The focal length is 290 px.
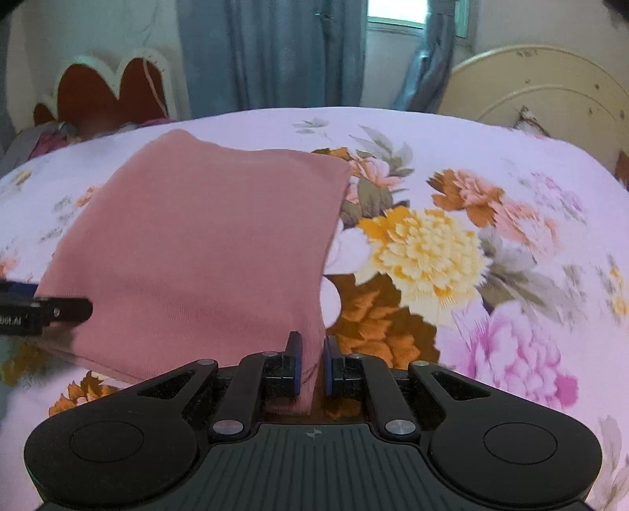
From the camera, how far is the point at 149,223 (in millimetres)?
197

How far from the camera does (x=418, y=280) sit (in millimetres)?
206

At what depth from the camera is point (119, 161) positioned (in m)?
0.40

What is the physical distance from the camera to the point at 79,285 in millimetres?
156

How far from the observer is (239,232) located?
7.72 inches

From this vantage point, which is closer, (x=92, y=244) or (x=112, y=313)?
(x=112, y=313)

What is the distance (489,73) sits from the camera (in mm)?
884

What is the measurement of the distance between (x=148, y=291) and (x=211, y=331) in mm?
52

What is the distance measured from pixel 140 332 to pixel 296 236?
120 mm

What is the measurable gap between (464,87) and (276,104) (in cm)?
85.7

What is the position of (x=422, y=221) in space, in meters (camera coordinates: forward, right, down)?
(0.253, 0.103, -0.046)

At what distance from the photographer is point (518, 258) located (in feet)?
0.70

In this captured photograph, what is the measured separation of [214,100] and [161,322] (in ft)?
4.42

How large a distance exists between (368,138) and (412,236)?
7.92 inches

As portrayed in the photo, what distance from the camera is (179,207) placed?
211 mm

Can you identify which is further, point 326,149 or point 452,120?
point 452,120

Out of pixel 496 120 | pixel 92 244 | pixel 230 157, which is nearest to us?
pixel 92 244

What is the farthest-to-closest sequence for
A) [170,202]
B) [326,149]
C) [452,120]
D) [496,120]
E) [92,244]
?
[496,120]
[452,120]
[326,149]
[170,202]
[92,244]

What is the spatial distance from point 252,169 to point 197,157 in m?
0.07

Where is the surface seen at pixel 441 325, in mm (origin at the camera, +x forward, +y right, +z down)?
(178, 87, 36)

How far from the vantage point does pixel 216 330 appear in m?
0.15

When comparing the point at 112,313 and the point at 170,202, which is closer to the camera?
the point at 112,313

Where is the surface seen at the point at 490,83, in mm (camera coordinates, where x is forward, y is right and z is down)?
(912, 803, -840)
